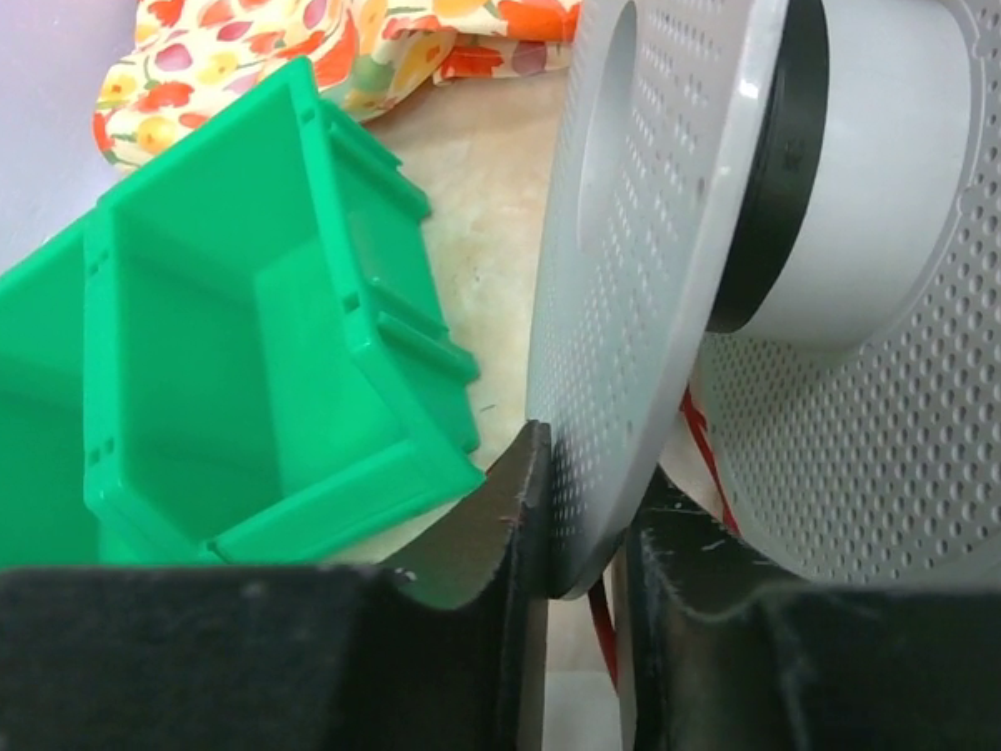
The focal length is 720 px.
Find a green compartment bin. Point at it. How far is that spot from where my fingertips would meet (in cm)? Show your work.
Where the fingertips would meet: at (582, 445), depth ≈ 14.9 cm
Green compartment bin: at (283, 435), depth ≈ 32.8 cm
Forward = object depth - fingertip depth = 32.8 - 14.9 = 17.9 cm
Right of the fingertips ≈ -13.7 cm
Down from the fingertips ≈ 1.9 cm
Total distance = sqrt(forward^2 + right^2 + down^2) = sqrt(17.9^2 + (-13.7)^2 + 1.9^2) = 22.6 cm
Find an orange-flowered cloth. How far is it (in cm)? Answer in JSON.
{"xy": [402, 19], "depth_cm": 29.6}
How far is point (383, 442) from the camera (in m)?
0.304
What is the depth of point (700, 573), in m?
0.077
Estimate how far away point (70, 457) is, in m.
0.368
